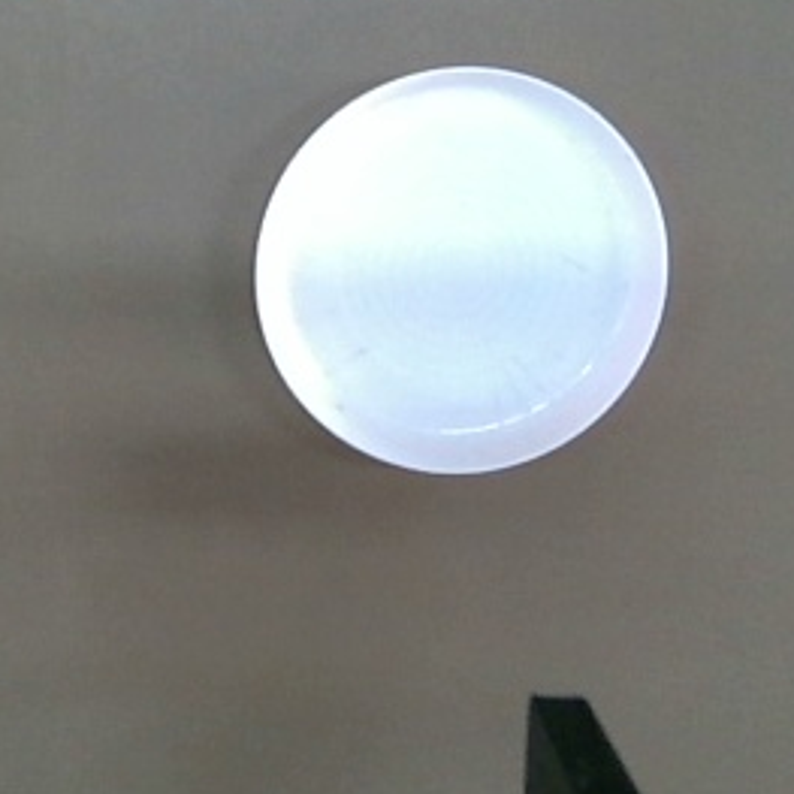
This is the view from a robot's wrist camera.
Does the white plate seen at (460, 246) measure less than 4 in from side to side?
Nope
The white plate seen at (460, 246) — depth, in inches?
20.9
